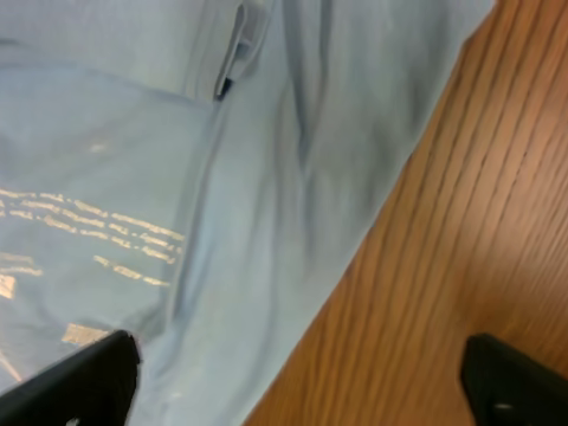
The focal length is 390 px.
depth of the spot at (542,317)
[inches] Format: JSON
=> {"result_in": 9.6}
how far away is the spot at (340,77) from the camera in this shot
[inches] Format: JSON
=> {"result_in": 8.0}
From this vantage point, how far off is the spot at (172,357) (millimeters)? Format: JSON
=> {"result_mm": 274}
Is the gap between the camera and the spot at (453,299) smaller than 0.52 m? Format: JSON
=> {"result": true}
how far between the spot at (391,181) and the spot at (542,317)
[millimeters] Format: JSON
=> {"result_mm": 140}
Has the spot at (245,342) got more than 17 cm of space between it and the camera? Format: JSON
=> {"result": true}
